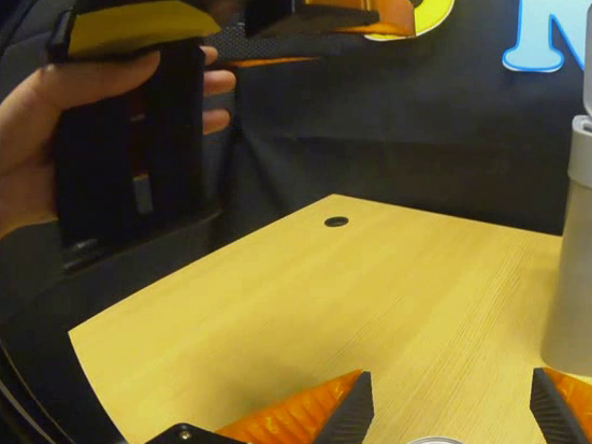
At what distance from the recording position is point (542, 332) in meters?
0.306

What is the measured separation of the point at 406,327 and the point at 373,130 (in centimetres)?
55.1

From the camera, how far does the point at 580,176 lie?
0.187 metres

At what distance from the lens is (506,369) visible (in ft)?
0.916

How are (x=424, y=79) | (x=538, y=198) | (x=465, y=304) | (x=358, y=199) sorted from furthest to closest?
(x=358, y=199) > (x=424, y=79) > (x=538, y=198) > (x=465, y=304)

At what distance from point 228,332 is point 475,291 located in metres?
0.361

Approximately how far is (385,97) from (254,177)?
0.448 metres

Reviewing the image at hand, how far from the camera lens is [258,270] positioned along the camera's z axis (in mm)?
611

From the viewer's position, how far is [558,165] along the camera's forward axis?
48.2 centimetres

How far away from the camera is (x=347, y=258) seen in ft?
1.928

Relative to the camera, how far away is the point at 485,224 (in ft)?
1.976

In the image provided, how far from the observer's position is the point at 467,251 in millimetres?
522

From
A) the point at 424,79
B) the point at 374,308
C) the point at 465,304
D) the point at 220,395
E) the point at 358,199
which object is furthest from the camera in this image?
the point at 358,199

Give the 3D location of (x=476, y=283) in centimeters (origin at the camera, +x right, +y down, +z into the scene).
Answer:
(25.7, 10.4, 43.6)

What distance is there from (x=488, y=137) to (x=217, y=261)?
1.991 feet

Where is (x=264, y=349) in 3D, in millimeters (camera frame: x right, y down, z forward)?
(-53, 179, 416)

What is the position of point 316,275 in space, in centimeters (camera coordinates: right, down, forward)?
(3.1, 9.8, 55.5)

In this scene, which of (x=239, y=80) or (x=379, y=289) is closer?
(x=379, y=289)

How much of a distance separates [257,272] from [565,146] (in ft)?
2.038

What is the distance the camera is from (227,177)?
3.279ft

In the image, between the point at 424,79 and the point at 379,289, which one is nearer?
the point at 379,289

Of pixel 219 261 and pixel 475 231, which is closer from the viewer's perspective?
pixel 475 231

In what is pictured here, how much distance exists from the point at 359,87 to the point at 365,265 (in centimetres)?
48.5
